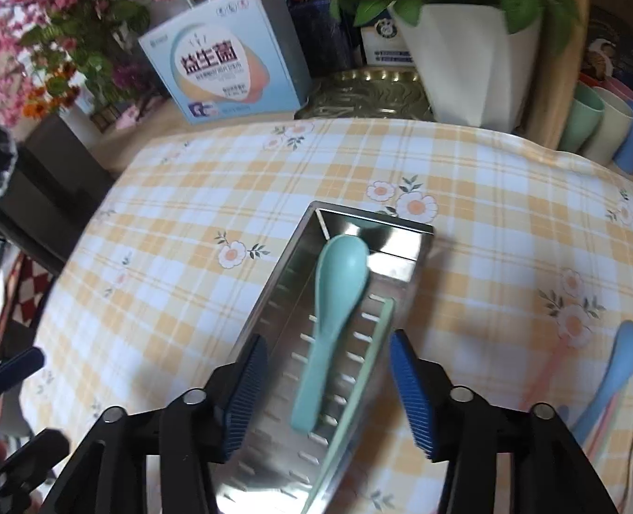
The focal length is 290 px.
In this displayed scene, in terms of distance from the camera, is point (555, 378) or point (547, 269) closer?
point (555, 378)

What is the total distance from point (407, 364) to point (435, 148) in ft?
0.86

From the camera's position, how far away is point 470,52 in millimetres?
195

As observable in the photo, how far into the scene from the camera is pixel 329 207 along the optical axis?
0.727ft

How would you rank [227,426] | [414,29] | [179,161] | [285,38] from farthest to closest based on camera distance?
[179,161] > [285,38] > [414,29] > [227,426]

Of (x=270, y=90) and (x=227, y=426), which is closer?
(x=227, y=426)

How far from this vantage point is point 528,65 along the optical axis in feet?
0.62

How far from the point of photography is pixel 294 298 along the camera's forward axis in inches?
8.90

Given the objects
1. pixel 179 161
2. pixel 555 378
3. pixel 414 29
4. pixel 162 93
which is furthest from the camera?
pixel 162 93

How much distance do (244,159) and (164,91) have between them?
0.64 meters

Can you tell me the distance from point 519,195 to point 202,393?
0.971ft

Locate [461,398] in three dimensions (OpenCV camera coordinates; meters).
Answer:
(0.041, 0.040, 0.069)

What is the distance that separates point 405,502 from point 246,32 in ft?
1.82

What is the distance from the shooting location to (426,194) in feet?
0.84

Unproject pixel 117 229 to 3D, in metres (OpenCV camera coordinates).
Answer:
(-0.302, -0.045, 0.365)

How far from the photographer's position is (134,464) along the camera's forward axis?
5.3cm

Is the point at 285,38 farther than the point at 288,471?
Yes

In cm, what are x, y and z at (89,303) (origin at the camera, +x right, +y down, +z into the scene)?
(-30.9, 5.8, 30.3)

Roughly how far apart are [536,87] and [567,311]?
0.824 ft

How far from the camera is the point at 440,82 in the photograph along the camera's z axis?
25.8 cm

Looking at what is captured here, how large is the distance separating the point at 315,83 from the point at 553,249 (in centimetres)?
46.0

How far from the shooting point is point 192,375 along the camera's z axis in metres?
0.22

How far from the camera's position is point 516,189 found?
0.23 m
